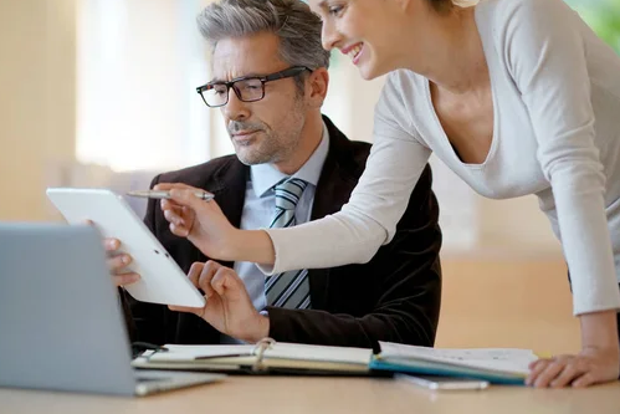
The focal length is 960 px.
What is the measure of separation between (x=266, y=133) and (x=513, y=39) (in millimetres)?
706

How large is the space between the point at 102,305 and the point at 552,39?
77 centimetres

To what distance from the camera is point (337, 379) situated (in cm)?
132

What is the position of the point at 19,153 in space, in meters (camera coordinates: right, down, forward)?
(-1.74, -0.32, 5.72)

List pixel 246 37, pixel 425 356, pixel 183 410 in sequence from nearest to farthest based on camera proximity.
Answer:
pixel 183 410 → pixel 425 356 → pixel 246 37

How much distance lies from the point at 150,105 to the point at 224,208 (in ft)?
12.0

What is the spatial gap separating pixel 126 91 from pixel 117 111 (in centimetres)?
13

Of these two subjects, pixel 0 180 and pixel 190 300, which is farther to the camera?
pixel 0 180

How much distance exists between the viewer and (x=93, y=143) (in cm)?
566

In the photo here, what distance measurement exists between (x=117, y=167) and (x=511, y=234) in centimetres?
231

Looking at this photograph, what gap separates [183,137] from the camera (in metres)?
5.58

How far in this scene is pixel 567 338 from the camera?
4.31 m

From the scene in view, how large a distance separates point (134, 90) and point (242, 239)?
13.8ft

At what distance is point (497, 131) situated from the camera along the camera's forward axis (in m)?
1.56

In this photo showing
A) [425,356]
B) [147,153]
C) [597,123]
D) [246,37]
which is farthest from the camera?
[147,153]

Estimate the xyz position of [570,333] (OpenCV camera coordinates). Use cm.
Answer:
(119, 58, 440)

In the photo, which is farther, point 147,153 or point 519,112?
point 147,153

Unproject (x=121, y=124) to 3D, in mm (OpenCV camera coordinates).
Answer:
(-1109, -481, 5629)

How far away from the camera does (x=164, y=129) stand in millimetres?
5586

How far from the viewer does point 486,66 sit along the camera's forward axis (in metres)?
1.58

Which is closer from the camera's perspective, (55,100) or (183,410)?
(183,410)

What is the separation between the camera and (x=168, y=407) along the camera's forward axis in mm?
1116

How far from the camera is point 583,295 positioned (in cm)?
130
